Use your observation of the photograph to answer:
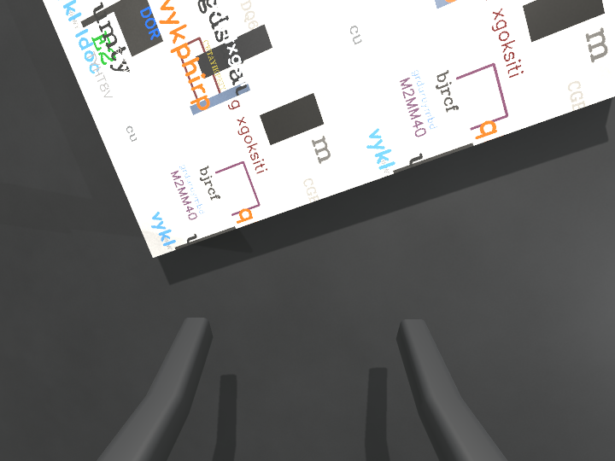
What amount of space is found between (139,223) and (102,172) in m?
0.047

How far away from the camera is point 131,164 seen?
147 millimetres

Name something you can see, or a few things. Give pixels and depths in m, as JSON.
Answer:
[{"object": "book", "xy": [314, 93], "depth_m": 0.130}]

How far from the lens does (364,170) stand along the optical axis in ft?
0.437

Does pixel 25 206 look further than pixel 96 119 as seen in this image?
Yes

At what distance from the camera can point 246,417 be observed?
18.6 centimetres

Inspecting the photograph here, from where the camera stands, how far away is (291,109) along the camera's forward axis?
0.133 meters

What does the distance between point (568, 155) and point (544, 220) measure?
1.23 inches

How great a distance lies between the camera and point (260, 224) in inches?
6.45

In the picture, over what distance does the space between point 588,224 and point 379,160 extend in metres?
0.107

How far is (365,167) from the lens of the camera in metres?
0.133

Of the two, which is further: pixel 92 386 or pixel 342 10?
pixel 92 386

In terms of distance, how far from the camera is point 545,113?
0.121 meters

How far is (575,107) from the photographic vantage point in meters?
0.119

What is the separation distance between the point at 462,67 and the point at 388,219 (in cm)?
7.2

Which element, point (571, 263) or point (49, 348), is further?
point (49, 348)

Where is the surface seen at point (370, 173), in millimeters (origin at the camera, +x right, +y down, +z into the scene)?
(28, -25, 133)

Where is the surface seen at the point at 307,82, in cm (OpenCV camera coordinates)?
(0.0, -6.4, 13.0)
